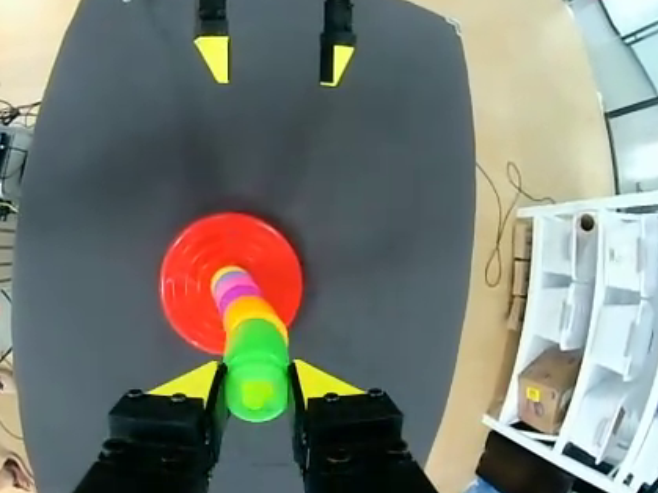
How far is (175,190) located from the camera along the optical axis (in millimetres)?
364

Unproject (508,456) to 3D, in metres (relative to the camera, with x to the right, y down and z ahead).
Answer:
(1.067, 1.142, 1.387)

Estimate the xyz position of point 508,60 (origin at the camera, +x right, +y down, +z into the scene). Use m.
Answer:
(1.114, -1.068, 1.531)

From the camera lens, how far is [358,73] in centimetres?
43.6

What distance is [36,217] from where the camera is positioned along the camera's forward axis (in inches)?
11.89

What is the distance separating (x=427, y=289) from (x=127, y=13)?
60.4cm

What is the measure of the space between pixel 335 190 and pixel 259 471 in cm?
41.6

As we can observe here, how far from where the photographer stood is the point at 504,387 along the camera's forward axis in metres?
1.49

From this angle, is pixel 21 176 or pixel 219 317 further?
pixel 21 176

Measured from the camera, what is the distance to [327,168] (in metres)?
0.42

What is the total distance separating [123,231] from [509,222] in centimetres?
160.5

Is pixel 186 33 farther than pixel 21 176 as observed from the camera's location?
No

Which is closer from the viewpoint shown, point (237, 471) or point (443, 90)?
point (237, 471)

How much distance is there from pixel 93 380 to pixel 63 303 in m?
0.11

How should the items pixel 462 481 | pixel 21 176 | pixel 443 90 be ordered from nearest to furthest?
1. pixel 443 90
2. pixel 21 176
3. pixel 462 481

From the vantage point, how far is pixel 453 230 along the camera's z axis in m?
0.48

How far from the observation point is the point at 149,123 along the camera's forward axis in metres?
0.35

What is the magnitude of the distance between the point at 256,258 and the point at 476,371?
1441mm

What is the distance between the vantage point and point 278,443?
1.336 ft

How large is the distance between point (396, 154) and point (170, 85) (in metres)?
0.32

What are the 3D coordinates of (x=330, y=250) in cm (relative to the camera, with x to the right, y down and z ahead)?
(0.2, 0.5, 42.5)

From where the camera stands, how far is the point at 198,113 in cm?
37.0

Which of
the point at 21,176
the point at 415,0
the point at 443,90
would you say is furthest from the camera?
the point at 415,0
